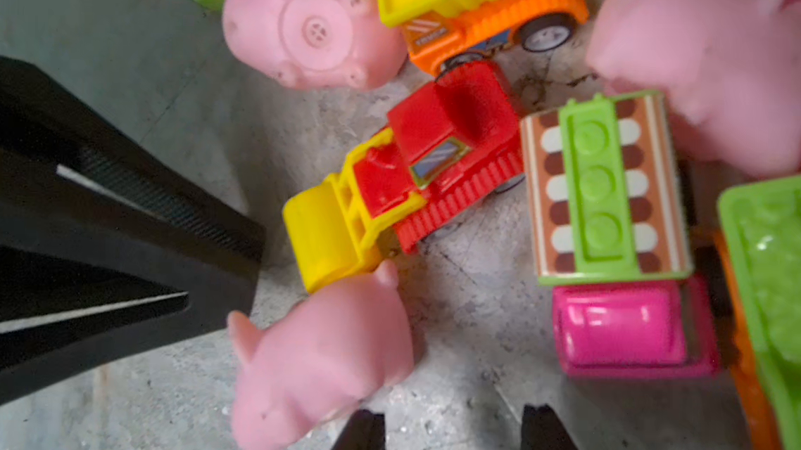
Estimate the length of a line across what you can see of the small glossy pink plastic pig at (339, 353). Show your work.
Real size ≈ 4.4 cm
Edges: (235, 389), (412, 329)
Size in pixels = √((412 − 235)² + (389 − 329)²) = 187 px
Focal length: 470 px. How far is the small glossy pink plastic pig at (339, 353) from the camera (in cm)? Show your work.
Distance from the camera = focal length × real size ÷ size in pixels = 470 × 4.4 ÷ 187 = 11.1 cm
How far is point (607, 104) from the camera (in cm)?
7.9
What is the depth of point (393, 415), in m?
0.119
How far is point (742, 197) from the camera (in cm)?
7.1
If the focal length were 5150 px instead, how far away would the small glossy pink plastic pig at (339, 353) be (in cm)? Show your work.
Distance from the camera = focal length × real size ÷ size in pixels = 5150 × 4.4 ÷ 187 = 121.2 cm
